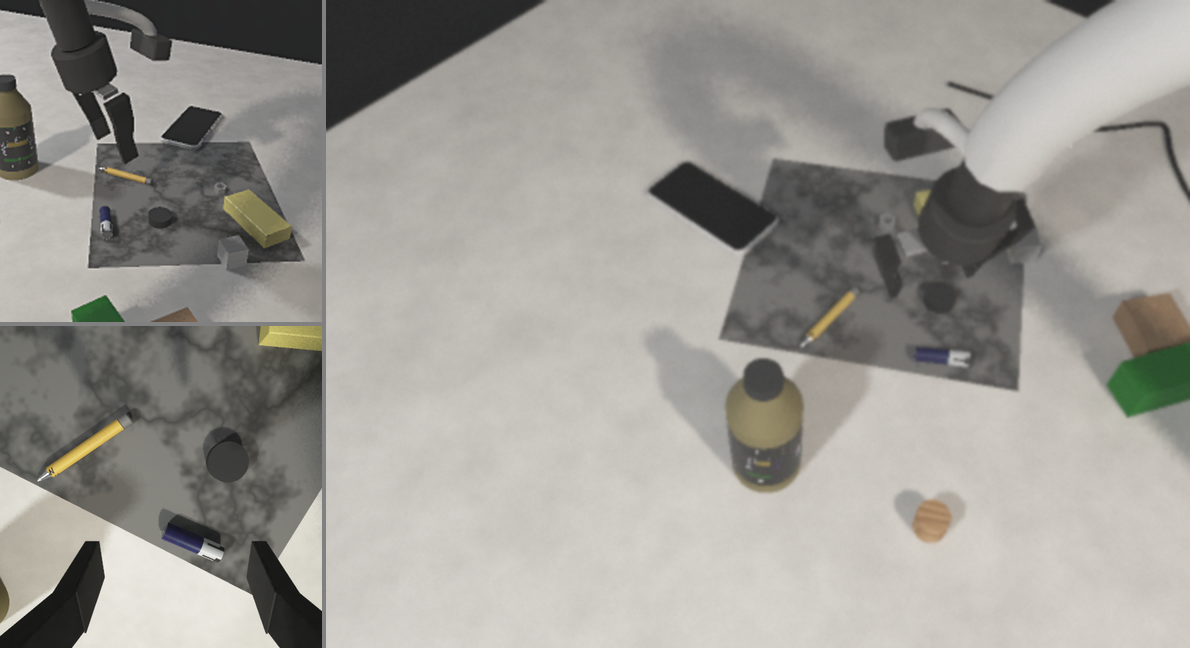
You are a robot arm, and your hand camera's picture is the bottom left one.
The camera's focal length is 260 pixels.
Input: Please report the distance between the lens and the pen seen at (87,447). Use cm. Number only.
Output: 19.5
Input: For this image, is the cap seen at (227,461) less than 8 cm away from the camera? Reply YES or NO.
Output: NO
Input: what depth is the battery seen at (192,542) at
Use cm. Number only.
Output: 19.9
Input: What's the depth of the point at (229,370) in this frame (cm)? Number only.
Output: 19.4
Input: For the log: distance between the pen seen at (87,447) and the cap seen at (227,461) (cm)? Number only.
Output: 10.7
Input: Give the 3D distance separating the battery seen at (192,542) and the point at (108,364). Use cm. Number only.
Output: 15.1
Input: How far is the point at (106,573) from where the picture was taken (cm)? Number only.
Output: 21.9
